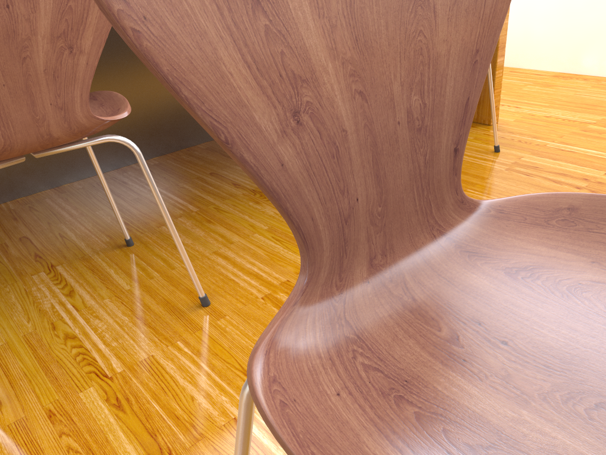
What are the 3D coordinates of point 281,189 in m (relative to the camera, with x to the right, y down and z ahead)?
(-0.01, -0.02, 0.34)

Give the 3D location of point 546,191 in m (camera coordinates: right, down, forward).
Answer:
(0.65, -0.10, 1.41)

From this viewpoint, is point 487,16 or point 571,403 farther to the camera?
point 487,16

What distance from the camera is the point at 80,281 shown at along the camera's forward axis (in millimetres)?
1170

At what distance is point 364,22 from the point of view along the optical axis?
0.37 m

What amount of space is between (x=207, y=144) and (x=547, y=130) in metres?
1.23

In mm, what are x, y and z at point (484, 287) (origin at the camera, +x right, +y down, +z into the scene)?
(143, 47, 411)

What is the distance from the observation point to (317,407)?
29 centimetres

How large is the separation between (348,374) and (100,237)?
1.17 meters

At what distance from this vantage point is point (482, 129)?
191cm

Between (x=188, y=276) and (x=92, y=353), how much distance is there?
0.90 feet

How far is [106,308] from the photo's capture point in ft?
3.51

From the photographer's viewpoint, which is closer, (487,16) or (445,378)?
(445,378)

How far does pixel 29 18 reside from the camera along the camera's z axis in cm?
71

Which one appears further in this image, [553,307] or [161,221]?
[161,221]

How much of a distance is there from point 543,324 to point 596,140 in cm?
162

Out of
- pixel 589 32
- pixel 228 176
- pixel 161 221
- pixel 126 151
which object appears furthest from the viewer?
pixel 589 32

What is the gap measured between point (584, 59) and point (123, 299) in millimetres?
2419

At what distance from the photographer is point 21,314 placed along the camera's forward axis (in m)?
1.07

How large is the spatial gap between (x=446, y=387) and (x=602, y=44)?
264cm

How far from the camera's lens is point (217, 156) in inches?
73.0

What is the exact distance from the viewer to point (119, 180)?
1715mm

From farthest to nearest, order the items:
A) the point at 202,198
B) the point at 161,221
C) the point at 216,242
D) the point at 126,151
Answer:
the point at 126,151 > the point at 202,198 > the point at 161,221 > the point at 216,242
